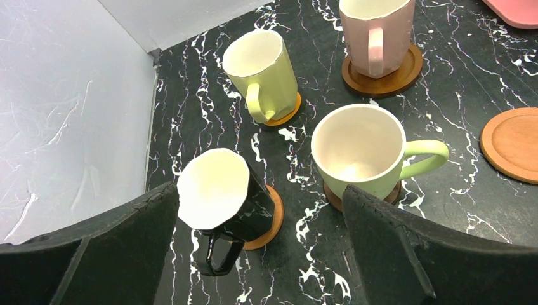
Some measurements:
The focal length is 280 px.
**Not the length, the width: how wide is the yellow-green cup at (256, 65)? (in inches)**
3 in

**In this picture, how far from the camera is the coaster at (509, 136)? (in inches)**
12 in

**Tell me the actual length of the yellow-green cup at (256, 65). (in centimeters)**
12 cm

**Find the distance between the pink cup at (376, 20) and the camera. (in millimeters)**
293 mm

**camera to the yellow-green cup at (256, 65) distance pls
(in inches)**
14 in

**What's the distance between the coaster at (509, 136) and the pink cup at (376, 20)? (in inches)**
8 in

